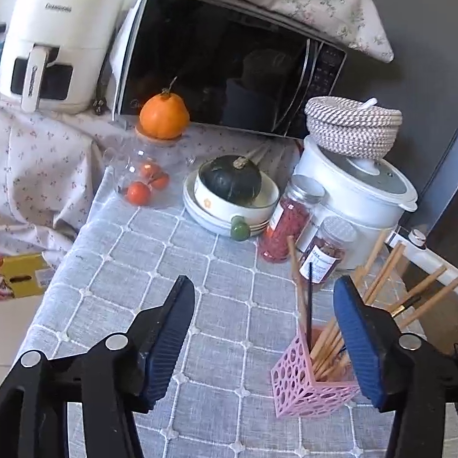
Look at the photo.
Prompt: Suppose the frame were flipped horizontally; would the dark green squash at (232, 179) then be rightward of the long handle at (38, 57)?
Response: No.

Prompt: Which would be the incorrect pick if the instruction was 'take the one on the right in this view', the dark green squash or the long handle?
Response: The long handle.

